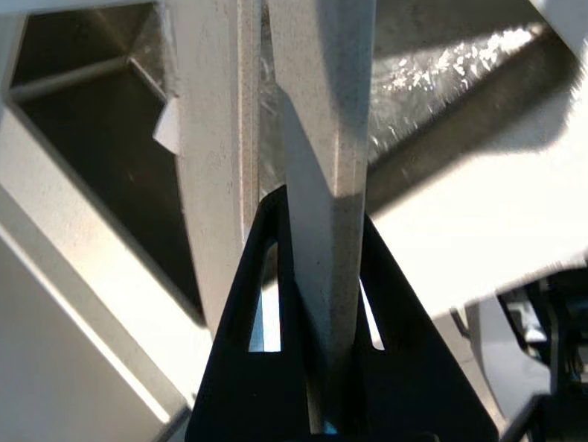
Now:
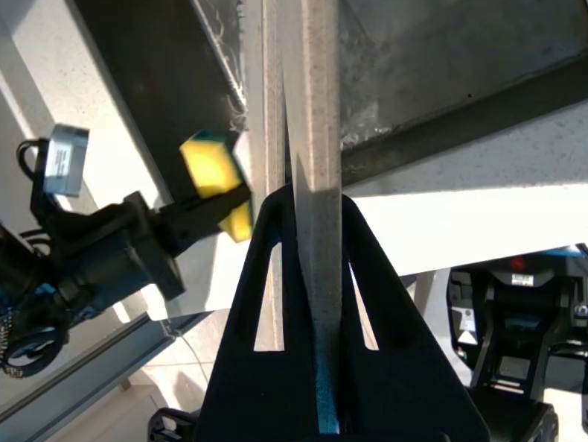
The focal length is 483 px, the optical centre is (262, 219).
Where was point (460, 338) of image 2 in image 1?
[526, 336]
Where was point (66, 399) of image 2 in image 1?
out of view
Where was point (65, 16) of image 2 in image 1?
[28, 139]
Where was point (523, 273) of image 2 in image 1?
hidden
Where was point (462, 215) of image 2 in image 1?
[466, 244]
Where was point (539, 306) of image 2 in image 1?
out of view
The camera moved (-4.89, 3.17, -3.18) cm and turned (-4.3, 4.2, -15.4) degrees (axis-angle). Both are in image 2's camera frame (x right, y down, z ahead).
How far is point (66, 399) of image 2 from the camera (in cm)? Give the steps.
Match in image 1: out of view, so can't triangulate
Estimated depth ≈ 71.3 cm
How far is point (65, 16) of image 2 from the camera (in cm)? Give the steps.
Match in image 1: (28, 139)
Lens distortion: small
With the camera's turn undone = (28, 139) rotated by (4.3, -4.2, 15.4) degrees = (15, 30)
Shift in x = 15 - 65 = -50 px
Pixels from centre = 15 - 262 = -247 px
Depth = (focal length · move right - pixels from centre · move ahead) / shift = (483 · (-4.89) - (-247) · (-3.18)) / (-50) = (-2361.87 - 785.46) / (-50) = -3147.33 / (-50) = 62.9 cm
